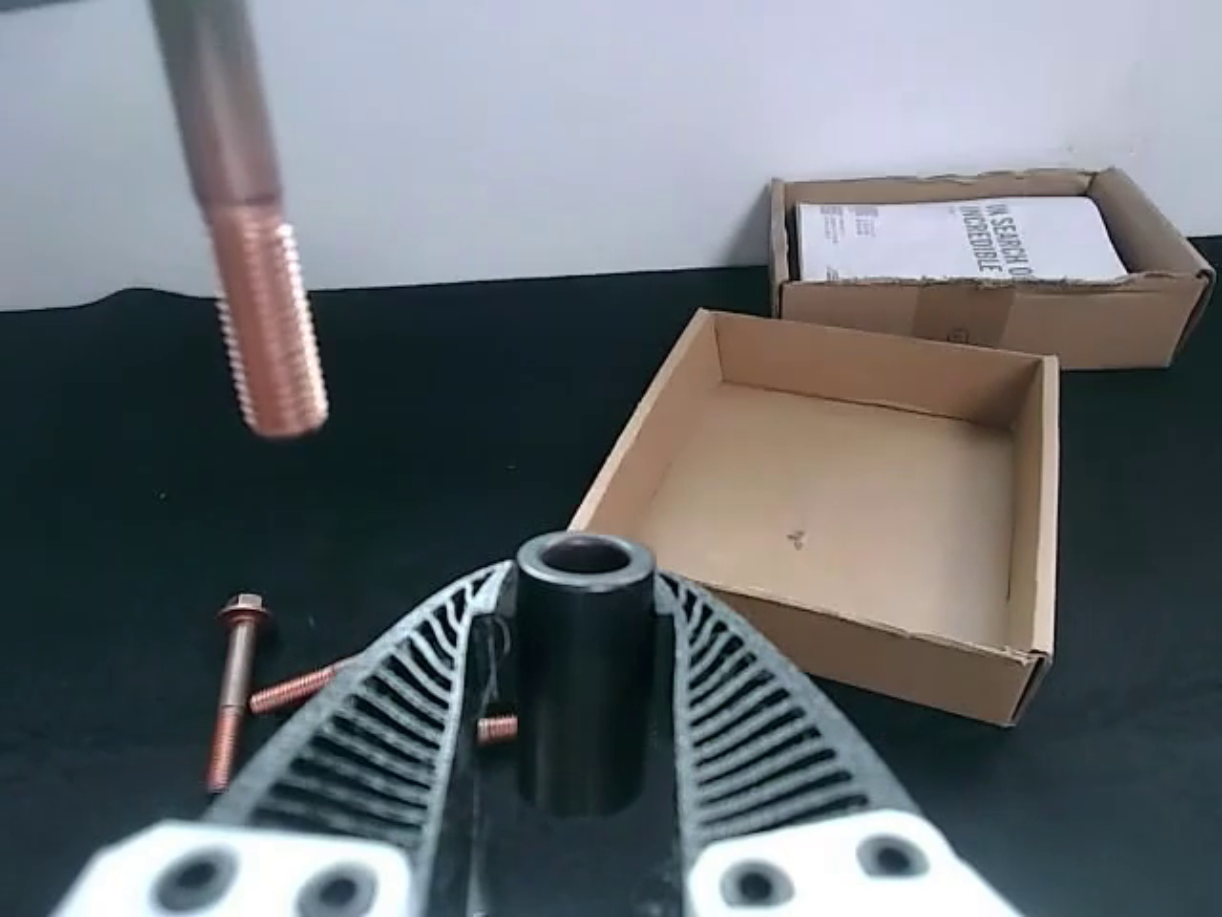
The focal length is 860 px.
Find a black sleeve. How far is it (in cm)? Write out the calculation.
Pixel: (587, 698)
Opposite edges: (586, 535), (586, 816)
Size in pixels = 816 − 535 = 281 px
Real size ≈ 4.1 cm
Depth = focal length × real size ÷ size in pixels = 860 × 4.1 ÷ 281 = 12.5 cm
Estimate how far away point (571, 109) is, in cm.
45.4
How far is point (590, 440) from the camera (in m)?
0.41
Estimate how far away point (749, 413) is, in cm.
40.4
